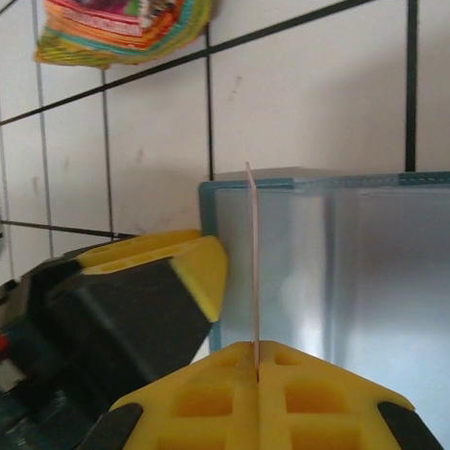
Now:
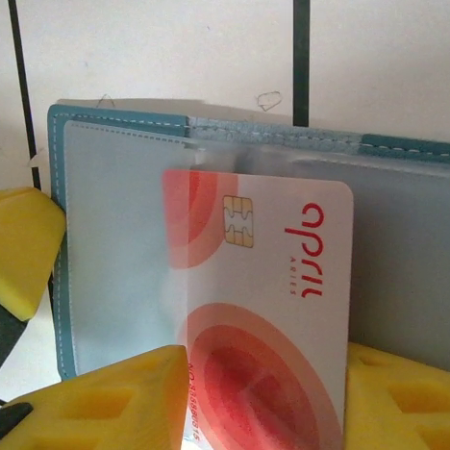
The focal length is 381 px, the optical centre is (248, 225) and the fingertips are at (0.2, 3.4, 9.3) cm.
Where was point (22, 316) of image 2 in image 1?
[211, 319]
